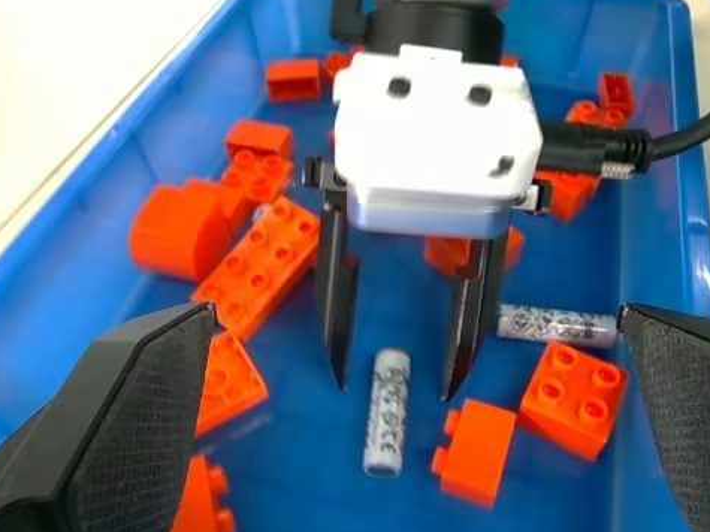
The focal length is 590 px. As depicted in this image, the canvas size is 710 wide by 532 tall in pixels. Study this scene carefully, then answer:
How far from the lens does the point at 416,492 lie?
0.20 meters

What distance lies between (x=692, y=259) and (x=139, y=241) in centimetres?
20.0

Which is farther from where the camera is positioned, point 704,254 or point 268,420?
point 268,420

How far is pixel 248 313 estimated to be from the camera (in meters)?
0.23

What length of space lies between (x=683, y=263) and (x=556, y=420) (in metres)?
0.06

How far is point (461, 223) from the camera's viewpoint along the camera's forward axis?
0.521 feet

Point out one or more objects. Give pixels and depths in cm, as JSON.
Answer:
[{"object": "battery", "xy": [387, 411], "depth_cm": 20.4}]

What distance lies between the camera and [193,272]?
9.48 inches

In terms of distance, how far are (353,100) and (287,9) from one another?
0.24 metres

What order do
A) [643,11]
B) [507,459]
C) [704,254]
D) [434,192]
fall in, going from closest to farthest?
[434,192] < [704,254] < [507,459] < [643,11]

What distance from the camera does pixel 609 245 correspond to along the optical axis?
255mm

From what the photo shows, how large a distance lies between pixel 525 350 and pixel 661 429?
140mm

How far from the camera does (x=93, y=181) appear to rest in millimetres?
223

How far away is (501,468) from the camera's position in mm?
187

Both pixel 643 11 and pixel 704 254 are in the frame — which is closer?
pixel 704 254

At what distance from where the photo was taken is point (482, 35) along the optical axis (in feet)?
0.59

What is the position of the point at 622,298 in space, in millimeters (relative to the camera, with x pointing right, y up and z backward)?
(108, -13, -234)

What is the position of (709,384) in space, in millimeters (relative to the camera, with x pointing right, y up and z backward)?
(47, -16, -76)
